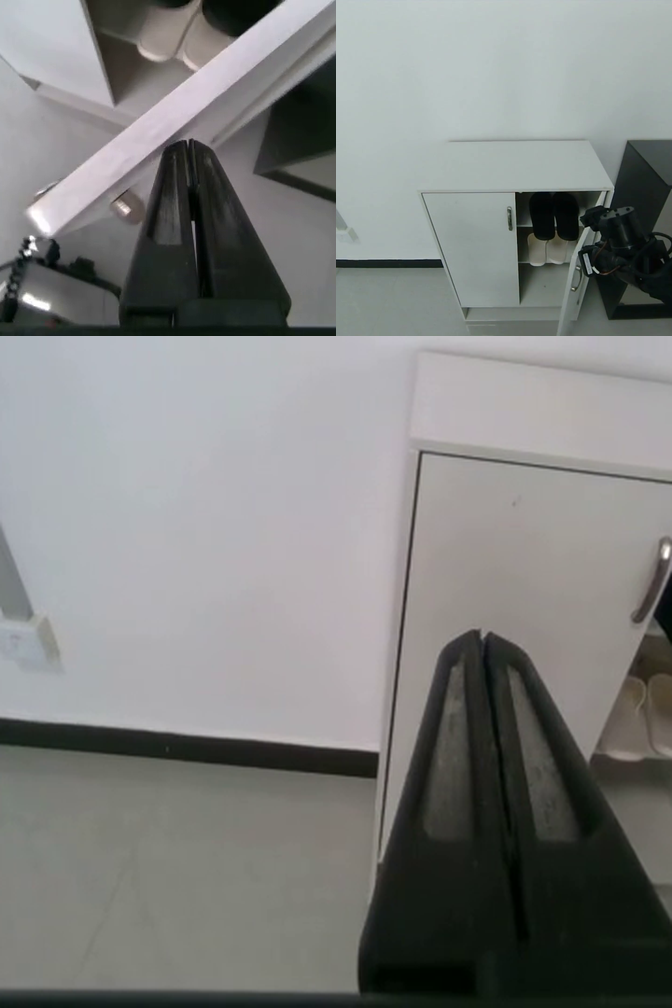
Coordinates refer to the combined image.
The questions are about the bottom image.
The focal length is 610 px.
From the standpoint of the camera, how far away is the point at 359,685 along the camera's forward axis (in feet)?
3.796

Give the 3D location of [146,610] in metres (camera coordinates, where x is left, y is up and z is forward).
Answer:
(0.317, 0.104, 1.109)

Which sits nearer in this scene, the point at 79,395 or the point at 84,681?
the point at 79,395

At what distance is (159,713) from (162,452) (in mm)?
539

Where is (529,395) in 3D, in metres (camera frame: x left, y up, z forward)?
(-0.214, 0.308, 0.656)

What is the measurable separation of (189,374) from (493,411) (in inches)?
17.48

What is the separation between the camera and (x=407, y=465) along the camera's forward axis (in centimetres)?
52.9

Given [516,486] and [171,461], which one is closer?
[516,486]

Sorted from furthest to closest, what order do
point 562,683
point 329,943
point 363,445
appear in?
1. point 329,943
2. point 363,445
3. point 562,683

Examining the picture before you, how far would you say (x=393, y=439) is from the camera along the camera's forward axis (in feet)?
2.739

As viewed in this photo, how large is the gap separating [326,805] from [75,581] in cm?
61.4

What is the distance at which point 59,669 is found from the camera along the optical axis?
4.035 feet

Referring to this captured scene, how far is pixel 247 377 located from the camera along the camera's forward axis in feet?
2.739

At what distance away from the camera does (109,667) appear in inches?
47.55

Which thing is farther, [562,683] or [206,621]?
[206,621]

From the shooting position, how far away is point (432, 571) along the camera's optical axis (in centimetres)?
60.8

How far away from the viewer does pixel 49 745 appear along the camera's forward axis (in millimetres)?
1371

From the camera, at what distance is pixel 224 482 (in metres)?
0.935

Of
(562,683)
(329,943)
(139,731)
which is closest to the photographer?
(562,683)

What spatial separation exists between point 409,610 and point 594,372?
428 mm

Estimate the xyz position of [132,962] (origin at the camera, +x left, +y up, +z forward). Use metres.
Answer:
(0.331, -0.480, 1.064)

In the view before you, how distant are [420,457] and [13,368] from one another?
2.099 ft

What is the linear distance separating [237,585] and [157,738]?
0.430m
